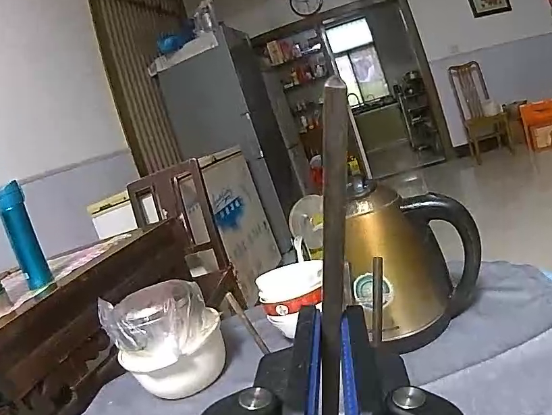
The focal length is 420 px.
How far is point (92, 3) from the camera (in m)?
2.28
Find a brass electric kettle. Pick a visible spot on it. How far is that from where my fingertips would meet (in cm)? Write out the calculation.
Where the fingertips would meet: at (328, 321), depth ~ 12.9 cm
Brass electric kettle: at (421, 299), depth ~ 51.8 cm
Forward = object depth - fingertip depth = 51.8 - 12.9 = 38.9 cm
Right of the fingertips ~ 12.4 cm
Down from the fingertips ~ 8.2 cm
Straight-line distance = sqrt(forward**2 + right**2 + down**2) = sqrt(38.9**2 + 12.4**2 + 8.2**2) = 41.6 cm
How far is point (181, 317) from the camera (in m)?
0.56
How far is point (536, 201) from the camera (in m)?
2.49
